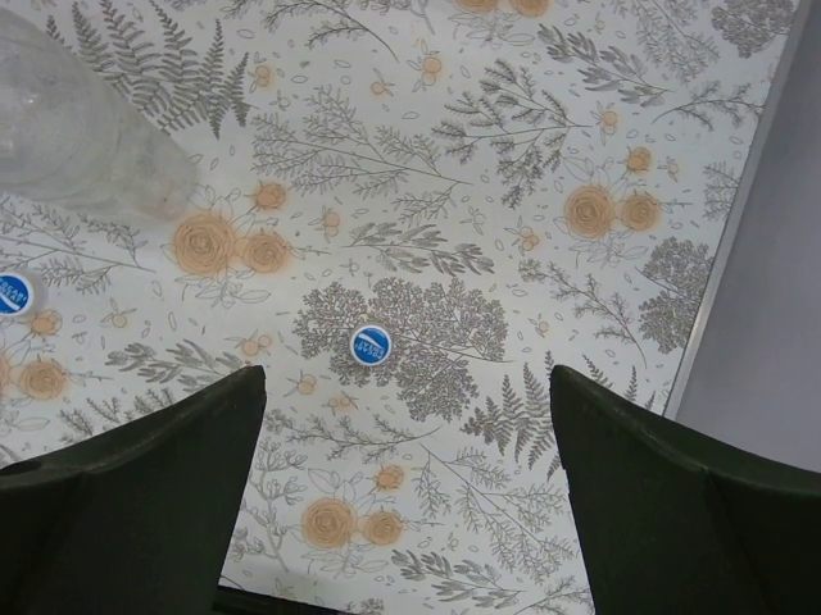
**Question:** The labelled bottle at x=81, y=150 is fixed in place. Closer to the camera or farther from it: which way does the blue bottle cap at x=372, y=345 have to go to reach it?
**Answer:** Closer.

**Question:** Is the blue bottle cap at x=372, y=345 under 4.6 cm wide?
**Answer:** Yes.

**Question:** Toward the blue bottle cap at x=372, y=345: must the labelled bottle shift left or right in the frame?
**Answer:** Right.

